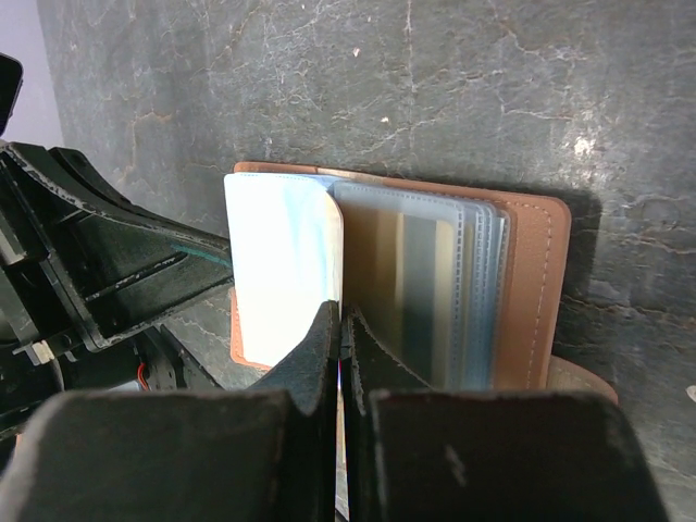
Does the surface at (538, 319) appear deeper in the image than the surface at (102, 449)?
Yes
What's the depth of the surface at (451, 232) in this frame, in millimetres? Answer in a sentence.
Its depth is about 119 millimetres.
Estimate the distance that separates the surface at (37, 488) and the surface at (151, 52). Use millimetres. Tell me briefly.
Around 299 millimetres, point to point.
Which sits further from the lens, the surface at (555, 305) or the surface at (151, 52)? Answer in a sentence.
The surface at (151, 52) is further away.
Which is closer to where the photo was taken from, the surface at (343, 185) or the surface at (37, 488)? Answer in a sentence.
The surface at (37, 488) is nearer the lens.
Determine the distance from the surface at (343, 185) to the surface at (555, 305). Use millimetres. Answer in a sentence.
It's about 78 millimetres.
